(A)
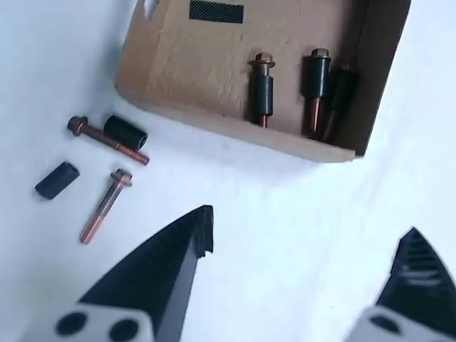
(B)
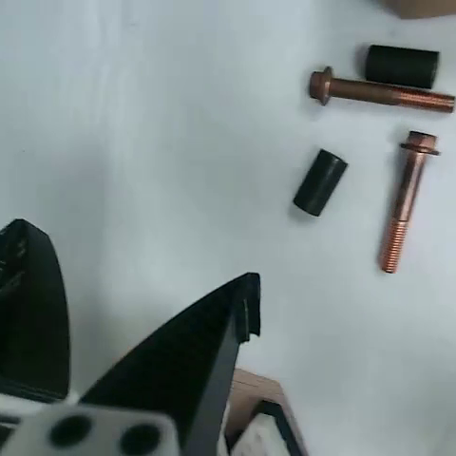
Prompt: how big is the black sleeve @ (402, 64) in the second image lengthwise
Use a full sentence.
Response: The object referred to as the black sleeve @ (402, 64) in the second image is roughly 3.5cm long.

